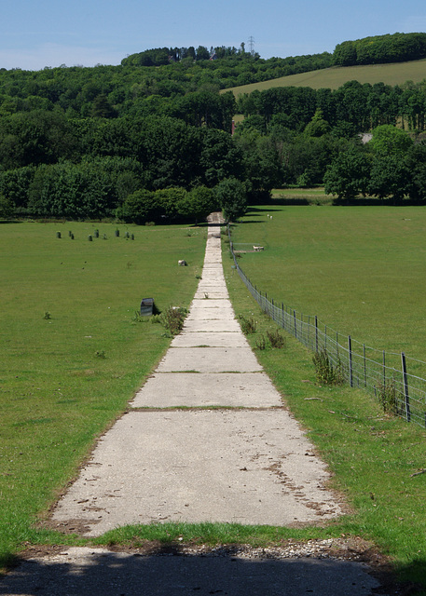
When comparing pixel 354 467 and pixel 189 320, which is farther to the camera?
pixel 189 320

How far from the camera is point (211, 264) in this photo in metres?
72.0

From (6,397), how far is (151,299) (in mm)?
20687

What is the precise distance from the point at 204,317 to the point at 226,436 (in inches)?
982

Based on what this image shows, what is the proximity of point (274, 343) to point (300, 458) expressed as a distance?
15827 mm

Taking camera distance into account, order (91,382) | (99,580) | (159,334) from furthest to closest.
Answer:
(159,334)
(91,382)
(99,580)

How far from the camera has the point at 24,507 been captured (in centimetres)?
955

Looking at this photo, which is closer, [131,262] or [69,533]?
[69,533]

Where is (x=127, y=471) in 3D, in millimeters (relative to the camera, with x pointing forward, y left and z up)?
(11297, 1516, -3074)

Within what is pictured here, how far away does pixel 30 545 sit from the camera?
823 cm

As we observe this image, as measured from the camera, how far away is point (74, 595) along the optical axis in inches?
269

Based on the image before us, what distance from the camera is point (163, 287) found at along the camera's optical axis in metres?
54.8

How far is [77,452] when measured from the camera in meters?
12.6

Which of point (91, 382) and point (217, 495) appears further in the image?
point (91, 382)

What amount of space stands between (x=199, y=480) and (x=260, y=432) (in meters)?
3.51

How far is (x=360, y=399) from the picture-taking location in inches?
694

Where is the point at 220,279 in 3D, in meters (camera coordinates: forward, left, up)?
(59.62, -0.70, 1.70)

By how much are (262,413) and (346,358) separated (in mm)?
8666

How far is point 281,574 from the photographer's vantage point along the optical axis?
725 cm

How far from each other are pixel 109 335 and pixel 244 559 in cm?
2555

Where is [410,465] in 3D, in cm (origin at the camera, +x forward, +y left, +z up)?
(1145, -354, -300)

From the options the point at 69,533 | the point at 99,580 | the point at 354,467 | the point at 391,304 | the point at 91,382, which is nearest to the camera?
the point at 99,580

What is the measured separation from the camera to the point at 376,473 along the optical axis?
1097 centimetres
